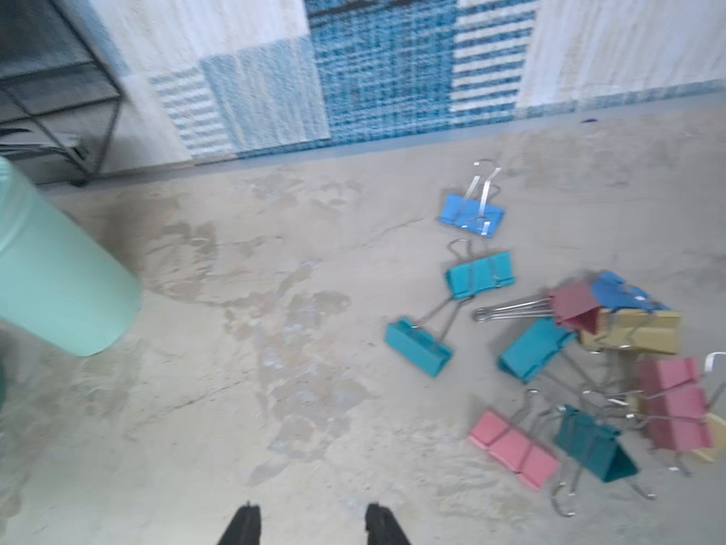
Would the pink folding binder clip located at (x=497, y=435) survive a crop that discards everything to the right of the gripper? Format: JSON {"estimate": "no"}
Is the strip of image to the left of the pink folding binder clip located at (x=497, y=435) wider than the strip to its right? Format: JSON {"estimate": "yes"}
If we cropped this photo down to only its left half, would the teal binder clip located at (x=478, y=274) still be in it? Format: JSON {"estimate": "no"}
